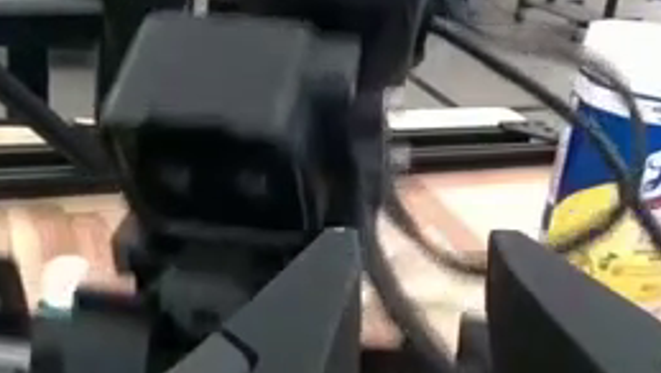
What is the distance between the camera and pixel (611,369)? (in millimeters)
About 68 millimeters.
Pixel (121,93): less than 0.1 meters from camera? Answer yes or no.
No.
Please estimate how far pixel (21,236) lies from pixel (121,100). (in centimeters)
About 51.6 centimeters.
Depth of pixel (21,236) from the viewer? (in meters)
About 0.656 meters.
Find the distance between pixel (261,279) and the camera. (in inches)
About 8.2 inches.
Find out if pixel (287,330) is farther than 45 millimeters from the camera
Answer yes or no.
Yes.
